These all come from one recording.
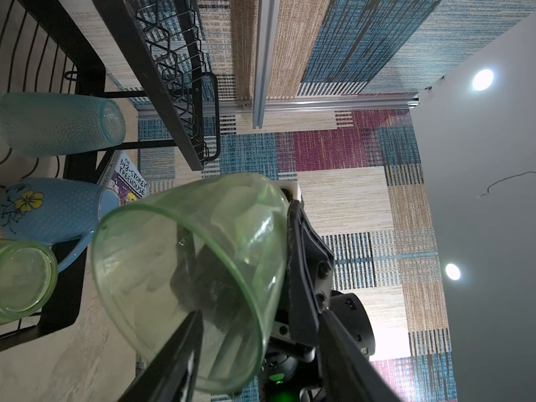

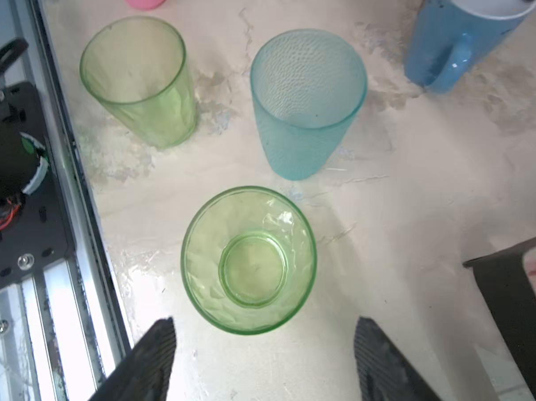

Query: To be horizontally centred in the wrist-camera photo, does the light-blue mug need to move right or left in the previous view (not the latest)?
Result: Right
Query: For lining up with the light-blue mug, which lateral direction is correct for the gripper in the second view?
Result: Right
